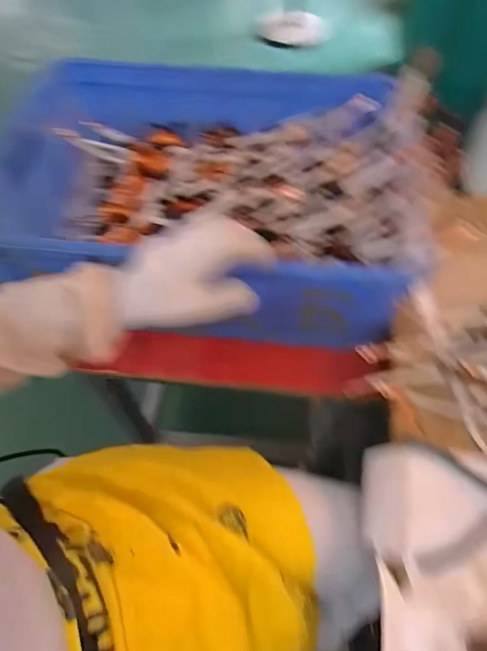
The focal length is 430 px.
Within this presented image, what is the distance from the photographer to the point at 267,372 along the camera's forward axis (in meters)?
0.635

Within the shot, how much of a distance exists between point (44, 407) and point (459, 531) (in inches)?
25.39

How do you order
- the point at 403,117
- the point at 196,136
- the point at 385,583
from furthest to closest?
the point at 196,136 → the point at 403,117 → the point at 385,583

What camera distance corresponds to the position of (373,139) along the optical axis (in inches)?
25.83

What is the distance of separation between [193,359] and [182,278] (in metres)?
0.245

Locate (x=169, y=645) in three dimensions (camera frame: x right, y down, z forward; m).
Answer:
(-0.063, 0.271, 0.382)

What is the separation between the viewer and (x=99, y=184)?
78.2cm

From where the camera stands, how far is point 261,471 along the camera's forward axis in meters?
0.521

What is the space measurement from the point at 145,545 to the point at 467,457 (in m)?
0.362

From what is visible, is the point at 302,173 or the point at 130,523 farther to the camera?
the point at 302,173

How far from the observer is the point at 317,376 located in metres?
0.621

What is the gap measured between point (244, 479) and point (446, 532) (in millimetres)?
219

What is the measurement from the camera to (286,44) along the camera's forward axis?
2.383m

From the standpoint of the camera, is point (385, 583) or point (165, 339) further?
point (165, 339)

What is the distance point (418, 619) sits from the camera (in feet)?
1.350

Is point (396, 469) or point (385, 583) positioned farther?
point (396, 469)

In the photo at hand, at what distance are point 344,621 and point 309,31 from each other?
2.672m

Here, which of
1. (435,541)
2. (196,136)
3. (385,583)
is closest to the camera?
(385,583)

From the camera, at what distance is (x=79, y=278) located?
40.7 cm

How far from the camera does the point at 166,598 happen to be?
1.310ft

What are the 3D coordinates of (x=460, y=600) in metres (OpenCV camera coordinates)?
(0.210, 0.264, 0.427)

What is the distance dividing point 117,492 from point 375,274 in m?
0.368

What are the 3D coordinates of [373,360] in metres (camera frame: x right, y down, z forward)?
(0.179, 0.047, 0.593)
